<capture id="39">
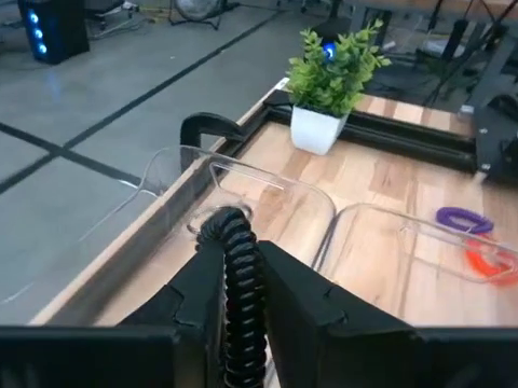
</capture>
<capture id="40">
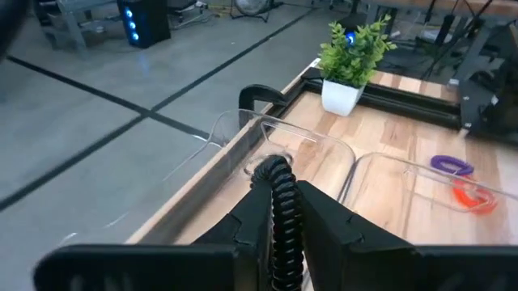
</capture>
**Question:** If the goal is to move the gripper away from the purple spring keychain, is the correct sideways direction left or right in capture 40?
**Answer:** left

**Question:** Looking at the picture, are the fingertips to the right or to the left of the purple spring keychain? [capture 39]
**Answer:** left

